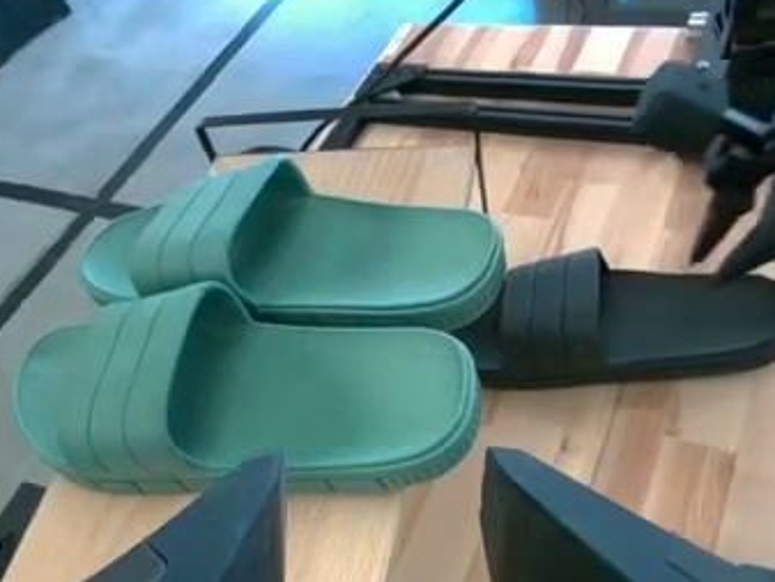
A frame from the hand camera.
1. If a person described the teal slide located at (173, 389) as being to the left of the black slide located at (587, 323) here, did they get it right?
Yes.
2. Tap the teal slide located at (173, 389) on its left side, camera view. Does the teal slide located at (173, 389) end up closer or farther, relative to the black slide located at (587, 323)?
Closer.
